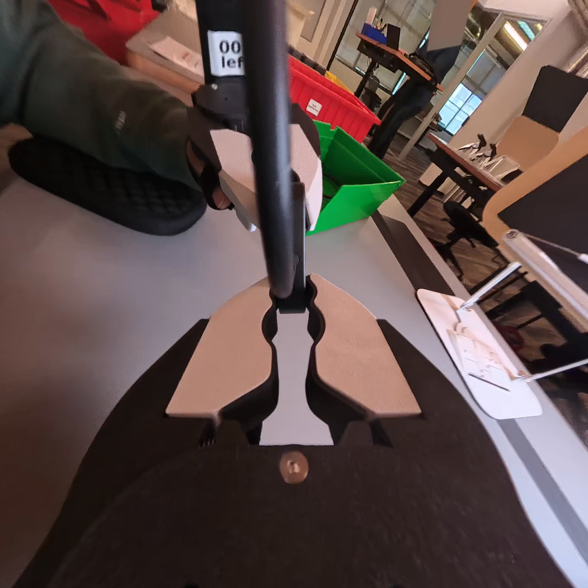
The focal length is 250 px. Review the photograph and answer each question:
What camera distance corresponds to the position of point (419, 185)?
4.712 m

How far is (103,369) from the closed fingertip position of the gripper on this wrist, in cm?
15.5

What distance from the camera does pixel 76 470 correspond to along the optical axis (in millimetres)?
143

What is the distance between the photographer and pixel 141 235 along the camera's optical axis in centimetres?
26.7

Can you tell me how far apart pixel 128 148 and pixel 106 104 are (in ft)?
0.131

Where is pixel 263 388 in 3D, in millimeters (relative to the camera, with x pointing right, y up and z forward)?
(-9, -27, 70)

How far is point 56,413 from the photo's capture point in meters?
0.154

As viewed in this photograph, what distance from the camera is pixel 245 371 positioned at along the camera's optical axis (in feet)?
0.243

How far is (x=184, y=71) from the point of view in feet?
1.902

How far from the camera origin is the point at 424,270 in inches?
21.20

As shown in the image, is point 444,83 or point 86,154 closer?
point 86,154

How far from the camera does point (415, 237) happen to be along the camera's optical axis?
0.647 meters

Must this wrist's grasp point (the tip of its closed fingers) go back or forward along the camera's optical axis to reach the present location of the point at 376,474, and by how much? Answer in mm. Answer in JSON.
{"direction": "back", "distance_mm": 96}

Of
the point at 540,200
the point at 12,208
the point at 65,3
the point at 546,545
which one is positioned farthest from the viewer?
the point at 65,3

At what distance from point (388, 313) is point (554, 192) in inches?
10.38

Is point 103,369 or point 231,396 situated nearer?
point 231,396

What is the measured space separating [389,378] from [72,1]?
3.484ft

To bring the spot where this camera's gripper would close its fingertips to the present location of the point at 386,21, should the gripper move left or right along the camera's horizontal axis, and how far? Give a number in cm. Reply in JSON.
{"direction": "right", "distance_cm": 177.0}

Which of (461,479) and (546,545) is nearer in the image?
(461,479)

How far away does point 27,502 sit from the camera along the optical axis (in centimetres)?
12.9

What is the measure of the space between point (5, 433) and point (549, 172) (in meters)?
0.598

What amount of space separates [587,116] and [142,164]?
5624 millimetres

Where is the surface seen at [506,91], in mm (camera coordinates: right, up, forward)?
(3264, 3109, 3792)

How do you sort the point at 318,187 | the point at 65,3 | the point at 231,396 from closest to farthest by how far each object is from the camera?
the point at 231,396 < the point at 318,187 < the point at 65,3

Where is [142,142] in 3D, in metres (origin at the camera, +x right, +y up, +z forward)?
(-0.157, 0.157, 0.255)

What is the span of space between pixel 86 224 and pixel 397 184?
0.527 meters

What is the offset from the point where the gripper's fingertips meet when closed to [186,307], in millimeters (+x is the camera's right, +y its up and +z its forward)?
(-103, -22, 94)
